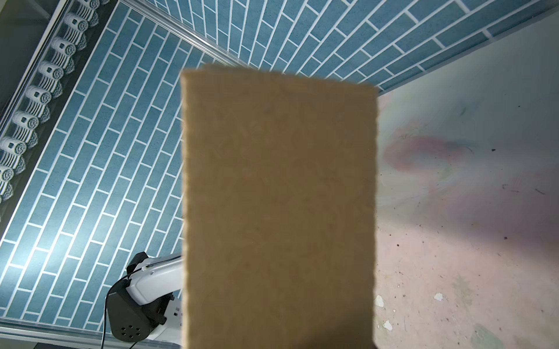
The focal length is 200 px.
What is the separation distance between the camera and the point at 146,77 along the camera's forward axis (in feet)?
2.26

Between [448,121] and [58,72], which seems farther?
[58,72]

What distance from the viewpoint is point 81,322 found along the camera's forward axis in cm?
65.6

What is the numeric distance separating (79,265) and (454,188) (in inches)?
40.66

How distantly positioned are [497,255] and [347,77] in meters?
0.54

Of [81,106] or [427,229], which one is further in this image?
[81,106]

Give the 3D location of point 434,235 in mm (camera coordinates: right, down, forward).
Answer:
(236, 77, 309)

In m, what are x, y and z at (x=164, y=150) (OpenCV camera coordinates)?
(-0.435, -0.109, 0.713)

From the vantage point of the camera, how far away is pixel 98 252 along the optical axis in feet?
2.17

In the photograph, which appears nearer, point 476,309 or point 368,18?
point 476,309

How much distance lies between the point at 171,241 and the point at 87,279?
0.879ft

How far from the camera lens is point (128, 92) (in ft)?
2.21

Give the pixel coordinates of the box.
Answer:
[278,211]

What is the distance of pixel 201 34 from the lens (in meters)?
0.70

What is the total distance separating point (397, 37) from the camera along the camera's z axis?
0.43 m

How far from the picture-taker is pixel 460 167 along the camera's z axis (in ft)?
1.02

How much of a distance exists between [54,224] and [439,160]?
3.452ft

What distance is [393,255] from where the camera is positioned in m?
0.36
